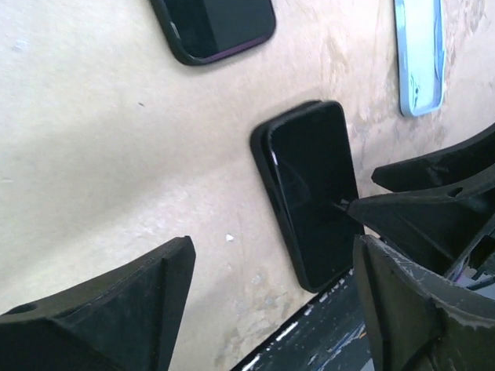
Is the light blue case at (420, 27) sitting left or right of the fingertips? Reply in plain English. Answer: right
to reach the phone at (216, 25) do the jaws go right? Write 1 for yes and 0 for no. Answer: 0
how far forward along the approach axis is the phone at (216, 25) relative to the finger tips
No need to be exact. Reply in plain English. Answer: The phone at (216, 25): 12 centimeters.
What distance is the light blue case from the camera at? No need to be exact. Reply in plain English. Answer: Somewhere near 35 centimeters.
